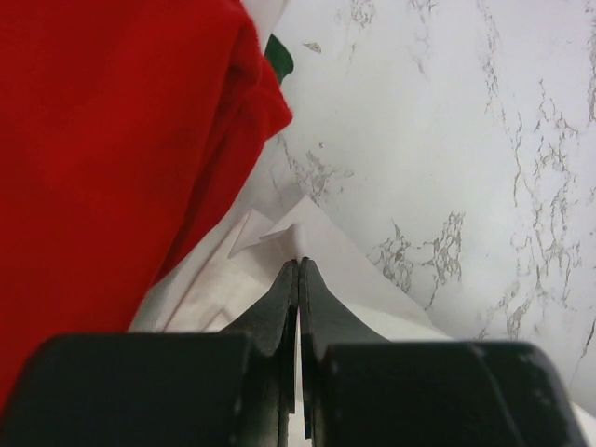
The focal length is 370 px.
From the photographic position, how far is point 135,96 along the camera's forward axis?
6.7 cm

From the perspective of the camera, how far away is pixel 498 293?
26.7 cm

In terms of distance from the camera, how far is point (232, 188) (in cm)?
8.5

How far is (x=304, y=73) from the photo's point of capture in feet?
0.75

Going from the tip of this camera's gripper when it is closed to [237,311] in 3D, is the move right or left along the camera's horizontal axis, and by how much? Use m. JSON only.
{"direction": "left", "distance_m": 0.039}

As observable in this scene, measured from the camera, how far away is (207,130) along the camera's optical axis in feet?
0.23

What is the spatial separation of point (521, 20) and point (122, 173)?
315mm

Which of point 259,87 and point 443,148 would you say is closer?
point 259,87

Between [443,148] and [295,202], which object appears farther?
[443,148]

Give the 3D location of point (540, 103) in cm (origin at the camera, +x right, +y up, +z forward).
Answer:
(18.0, 9.2, 27.3)

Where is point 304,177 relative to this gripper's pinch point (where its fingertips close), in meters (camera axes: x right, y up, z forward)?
(0.003, 0.048, 0.081)

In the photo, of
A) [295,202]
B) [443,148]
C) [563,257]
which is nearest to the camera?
[295,202]

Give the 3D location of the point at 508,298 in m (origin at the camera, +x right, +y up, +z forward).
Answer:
(0.153, -0.055, 0.269)

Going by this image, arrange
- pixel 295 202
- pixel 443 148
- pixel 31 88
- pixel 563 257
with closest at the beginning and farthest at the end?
pixel 31 88
pixel 295 202
pixel 443 148
pixel 563 257

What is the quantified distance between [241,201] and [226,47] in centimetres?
15.9

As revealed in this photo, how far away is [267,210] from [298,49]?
103mm

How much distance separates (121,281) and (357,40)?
22.4cm

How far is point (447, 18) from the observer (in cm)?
25.3

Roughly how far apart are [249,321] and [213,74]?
2.14 inches

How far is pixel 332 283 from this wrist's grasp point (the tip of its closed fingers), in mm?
78

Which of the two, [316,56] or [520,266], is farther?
[520,266]

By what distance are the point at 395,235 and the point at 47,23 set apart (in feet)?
0.70

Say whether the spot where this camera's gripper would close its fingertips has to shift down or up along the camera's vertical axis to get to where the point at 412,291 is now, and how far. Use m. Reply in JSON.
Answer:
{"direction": "down", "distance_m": 0.027}

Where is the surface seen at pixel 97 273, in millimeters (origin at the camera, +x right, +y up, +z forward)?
(-39, -9, 69)

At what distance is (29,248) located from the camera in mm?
67

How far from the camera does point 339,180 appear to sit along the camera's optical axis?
236mm

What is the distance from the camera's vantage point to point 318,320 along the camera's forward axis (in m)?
0.09
